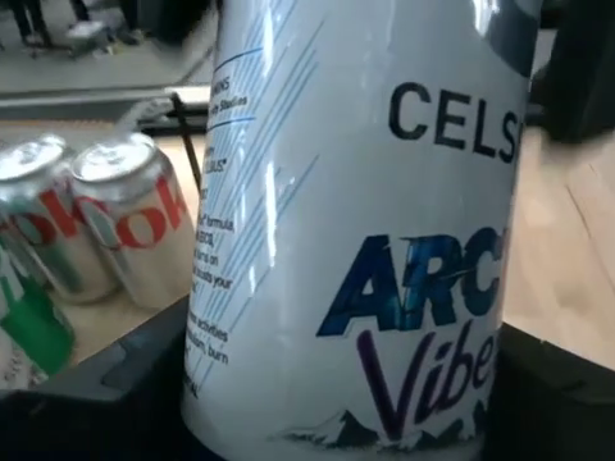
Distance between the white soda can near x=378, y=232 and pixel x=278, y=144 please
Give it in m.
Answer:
As the crow flies, the white soda can near x=378, y=232 to pixel x=278, y=144 is 0.019 meters.
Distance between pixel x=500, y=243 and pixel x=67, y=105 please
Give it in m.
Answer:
As the crow flies, pixel x=500, y=243 to pixel x=67, y=105 is 3.420 meters.
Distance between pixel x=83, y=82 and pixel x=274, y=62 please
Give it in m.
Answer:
As the crow flies, pixel x=83, y=82 to pixel x=274, y=62 is 3.720 meters.
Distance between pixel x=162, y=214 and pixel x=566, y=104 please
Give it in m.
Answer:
As the crow flies, pixel x=162, y=214 to pixel x=566, y=104 is 0.236 meters.
